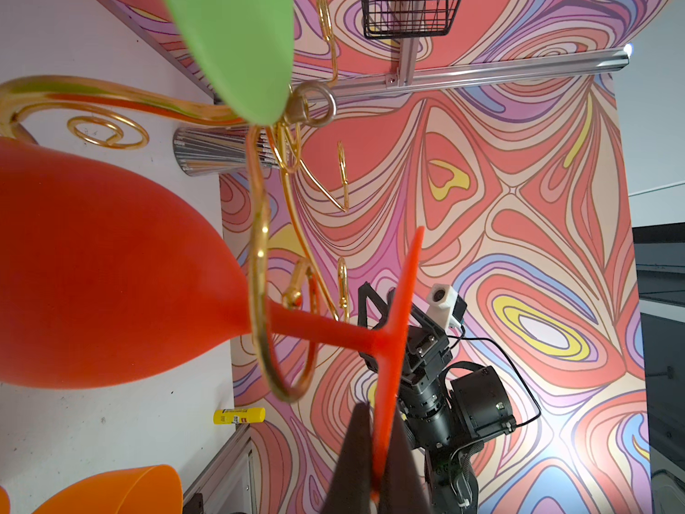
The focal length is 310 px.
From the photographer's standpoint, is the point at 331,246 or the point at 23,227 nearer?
the point at 23,227

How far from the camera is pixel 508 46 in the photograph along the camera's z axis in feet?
2.048

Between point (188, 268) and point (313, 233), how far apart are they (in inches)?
25.88

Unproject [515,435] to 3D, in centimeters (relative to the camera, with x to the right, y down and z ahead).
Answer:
(40.2, 38.4, 69.4)

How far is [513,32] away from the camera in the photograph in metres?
0.585

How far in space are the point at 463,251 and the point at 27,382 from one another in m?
0.712

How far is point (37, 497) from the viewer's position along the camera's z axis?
34.1 cm

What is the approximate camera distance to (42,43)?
0.365 meters

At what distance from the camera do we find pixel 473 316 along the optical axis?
699mm

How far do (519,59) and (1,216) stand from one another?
0.867 m

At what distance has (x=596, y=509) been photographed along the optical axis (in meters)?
0.681

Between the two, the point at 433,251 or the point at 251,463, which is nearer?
the point at 433,251

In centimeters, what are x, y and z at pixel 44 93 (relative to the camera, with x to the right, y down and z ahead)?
(-11.5, -6.0, 12.8)

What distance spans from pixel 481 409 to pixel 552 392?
1.481 feet

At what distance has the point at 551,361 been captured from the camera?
0.676 metres

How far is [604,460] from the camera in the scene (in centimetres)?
67.0

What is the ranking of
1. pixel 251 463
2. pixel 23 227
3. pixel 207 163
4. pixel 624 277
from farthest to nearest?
pixel 251 463
pixel 624 277
pixel 207 163
pixel 23 227

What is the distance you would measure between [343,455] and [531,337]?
0.758 meters

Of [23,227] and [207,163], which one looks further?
[207,163]

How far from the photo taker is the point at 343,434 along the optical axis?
0.748m

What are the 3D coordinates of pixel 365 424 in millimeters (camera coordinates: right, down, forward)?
(6, 41, 83)

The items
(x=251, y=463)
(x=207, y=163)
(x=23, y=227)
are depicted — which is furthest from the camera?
(x=251, y=463)

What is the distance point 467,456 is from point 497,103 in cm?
68.6
